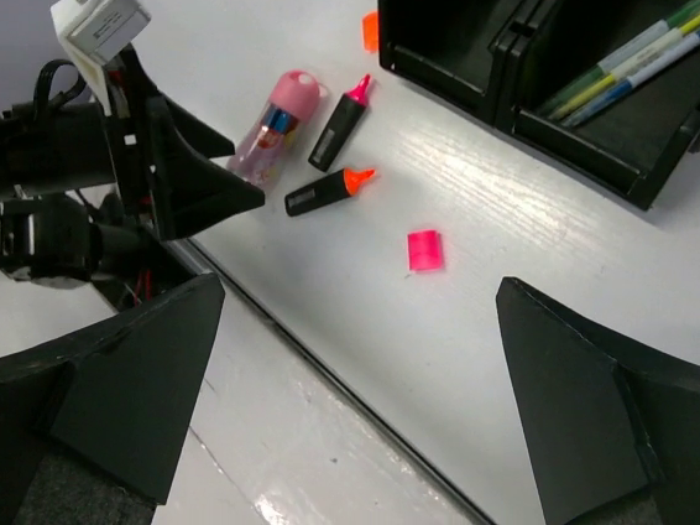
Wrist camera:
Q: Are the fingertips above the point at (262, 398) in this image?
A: Yes.
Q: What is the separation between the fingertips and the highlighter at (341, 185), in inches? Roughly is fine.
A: Roughly 12 in.
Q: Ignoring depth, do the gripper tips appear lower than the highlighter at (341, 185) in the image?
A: Yes.
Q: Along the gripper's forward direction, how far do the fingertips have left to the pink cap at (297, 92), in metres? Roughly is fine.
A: Approximately 0.31 m.
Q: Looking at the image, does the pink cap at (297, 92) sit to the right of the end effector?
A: No
